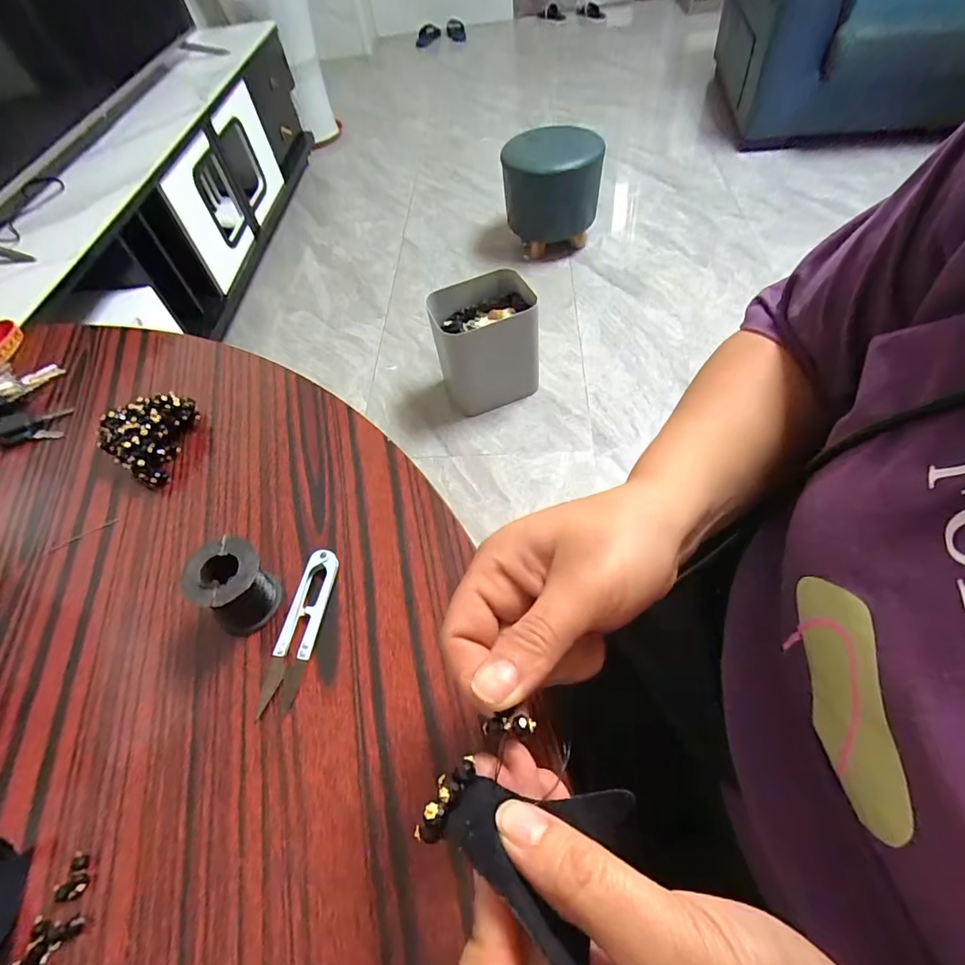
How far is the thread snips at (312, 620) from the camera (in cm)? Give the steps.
Endpoints: (325, 549), (259, 718)
Actual size ≈ 11.2 cm
Size in the image = √((325 - 259)² + (718 - 549)²) = 181 px
Focal length ≈ 510 px
Depth = focal length × actual size / size in the image = 510 × 11.2 / 181 = 31.6 cm
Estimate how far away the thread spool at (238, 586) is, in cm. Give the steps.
Endpoints: (197, 550), (269, 621)
Actual size ≈ 6.2 cm
Size in the image = √((269 - 197)² + (621 - 550)²) = 101 px
Depth = focal length × actual size / size in the image = 510 × 6.2 / 101 = 31.3 cm
